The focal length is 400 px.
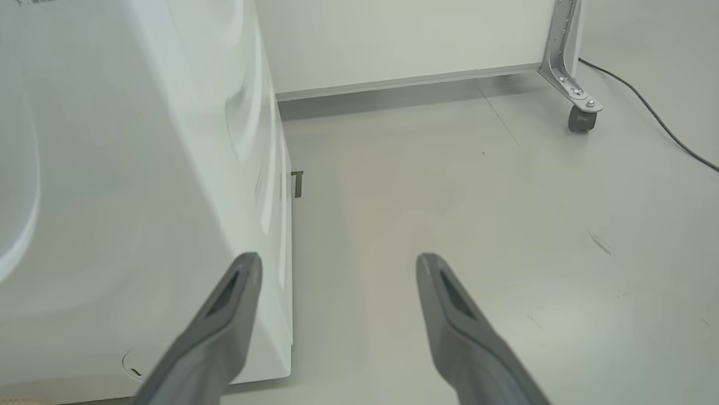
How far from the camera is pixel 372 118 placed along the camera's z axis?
0.888 m

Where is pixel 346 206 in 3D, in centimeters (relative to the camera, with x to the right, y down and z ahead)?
(-2.3, 0.9, 67.0)

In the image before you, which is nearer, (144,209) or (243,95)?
(144,209)

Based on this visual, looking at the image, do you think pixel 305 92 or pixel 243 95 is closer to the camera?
pixel 243 95

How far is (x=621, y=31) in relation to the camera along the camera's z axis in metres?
1.149

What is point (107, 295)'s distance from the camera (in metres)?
0.286

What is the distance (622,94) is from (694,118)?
14.0 cm

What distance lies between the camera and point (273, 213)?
1.490ft

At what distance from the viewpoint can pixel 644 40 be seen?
1.097m

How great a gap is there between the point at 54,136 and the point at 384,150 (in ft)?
2.078

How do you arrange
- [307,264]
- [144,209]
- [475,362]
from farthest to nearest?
[307,264] > [144,209] > [475,362]

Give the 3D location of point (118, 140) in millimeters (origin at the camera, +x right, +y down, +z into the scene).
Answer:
(-131, -34, 208)

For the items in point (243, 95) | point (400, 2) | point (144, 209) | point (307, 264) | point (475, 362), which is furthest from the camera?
point (400, 2)

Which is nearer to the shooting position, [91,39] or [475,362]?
[475,362]

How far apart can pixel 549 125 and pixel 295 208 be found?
1.748 feet

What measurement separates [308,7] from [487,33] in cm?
35.3

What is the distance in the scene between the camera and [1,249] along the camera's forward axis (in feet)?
0.849

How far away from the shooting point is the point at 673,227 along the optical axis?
0.606 m

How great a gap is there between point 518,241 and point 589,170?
0.227 m

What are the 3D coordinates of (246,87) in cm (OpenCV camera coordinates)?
(-11.6, -11.8, 40.7)

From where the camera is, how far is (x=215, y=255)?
0.276 metres

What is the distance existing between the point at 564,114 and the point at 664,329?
50.5 cm

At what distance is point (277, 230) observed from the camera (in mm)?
478
